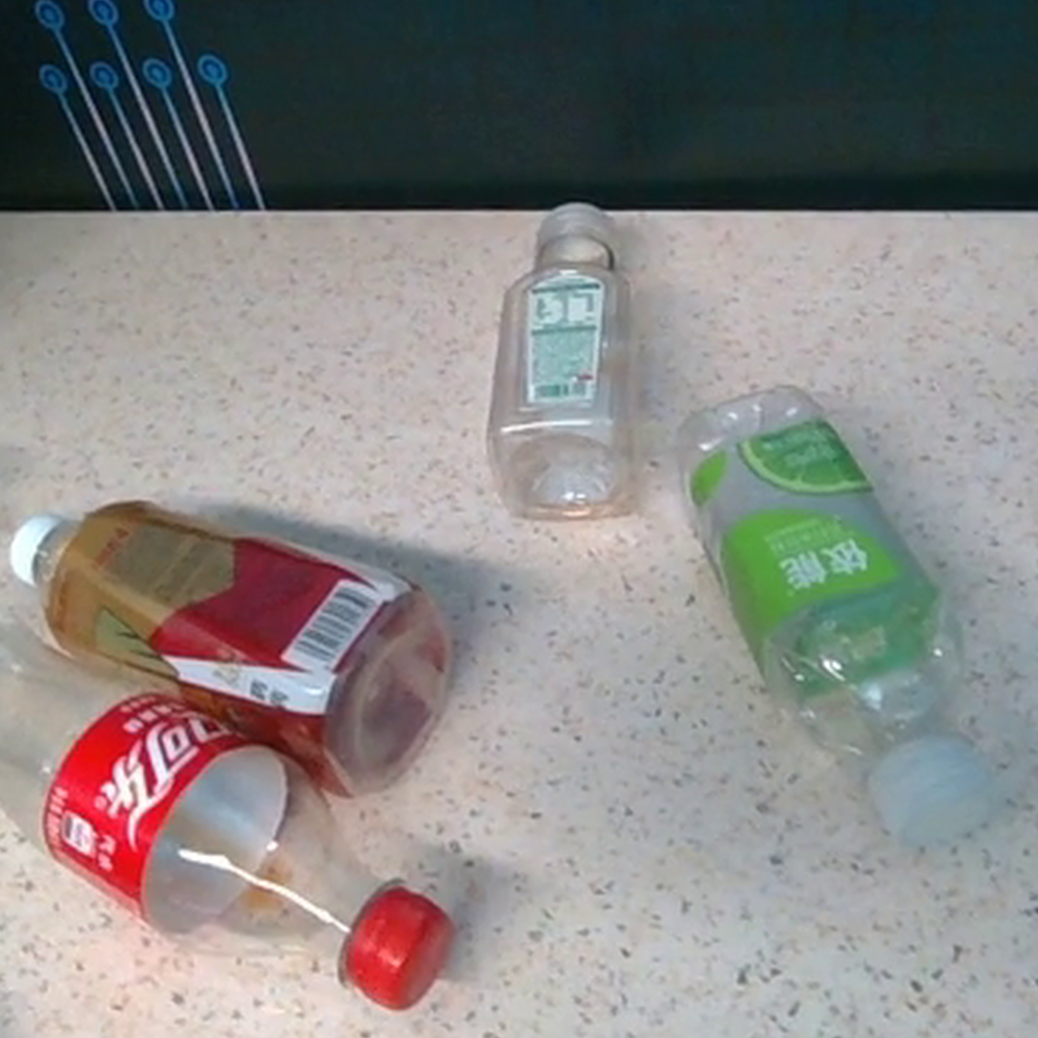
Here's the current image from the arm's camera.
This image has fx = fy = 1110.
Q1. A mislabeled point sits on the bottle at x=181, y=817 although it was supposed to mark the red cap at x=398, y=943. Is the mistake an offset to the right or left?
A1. Left

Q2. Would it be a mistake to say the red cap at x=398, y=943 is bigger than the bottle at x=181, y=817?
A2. Yes

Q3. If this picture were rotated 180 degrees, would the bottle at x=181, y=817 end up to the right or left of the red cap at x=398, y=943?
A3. Right

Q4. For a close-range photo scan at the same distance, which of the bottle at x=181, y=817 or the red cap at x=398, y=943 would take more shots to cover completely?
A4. The bottle

